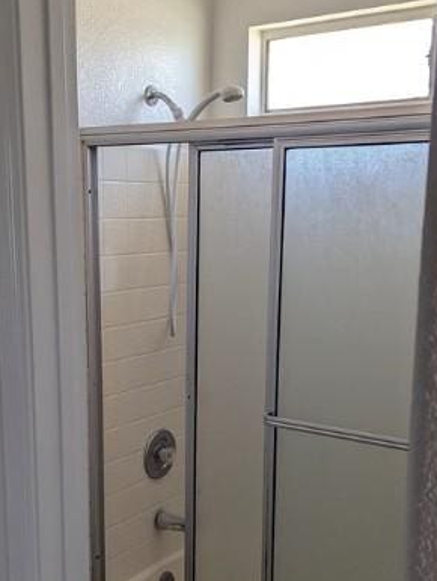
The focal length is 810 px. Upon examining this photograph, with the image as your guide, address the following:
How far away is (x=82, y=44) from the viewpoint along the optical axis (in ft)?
8.49

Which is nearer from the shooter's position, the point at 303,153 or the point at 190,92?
the point at 303,153

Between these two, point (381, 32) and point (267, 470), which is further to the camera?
point (381, 32)

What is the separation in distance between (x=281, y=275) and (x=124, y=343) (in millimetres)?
731

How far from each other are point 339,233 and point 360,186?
0.42ft

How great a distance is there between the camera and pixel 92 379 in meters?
2.59

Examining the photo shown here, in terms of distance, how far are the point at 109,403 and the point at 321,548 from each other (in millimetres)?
862

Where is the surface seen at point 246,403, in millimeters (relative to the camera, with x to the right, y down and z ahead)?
(90, 368, 2627)

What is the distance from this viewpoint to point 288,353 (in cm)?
225

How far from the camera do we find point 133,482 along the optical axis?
110 inches

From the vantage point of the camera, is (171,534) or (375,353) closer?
(375,353)

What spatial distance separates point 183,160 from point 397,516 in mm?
1455

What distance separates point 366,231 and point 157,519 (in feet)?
4.47

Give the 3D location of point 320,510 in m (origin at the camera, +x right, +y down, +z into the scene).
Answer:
(0.28, 0.61, 2.24)

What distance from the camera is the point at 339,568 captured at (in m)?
2.23

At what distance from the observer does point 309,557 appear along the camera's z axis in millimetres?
2269

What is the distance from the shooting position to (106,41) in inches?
105

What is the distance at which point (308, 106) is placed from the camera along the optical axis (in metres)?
3.22

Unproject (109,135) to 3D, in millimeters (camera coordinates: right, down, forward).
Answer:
(-321, -448, 2424)

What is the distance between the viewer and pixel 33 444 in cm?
125

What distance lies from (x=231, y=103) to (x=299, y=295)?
3.79 ft
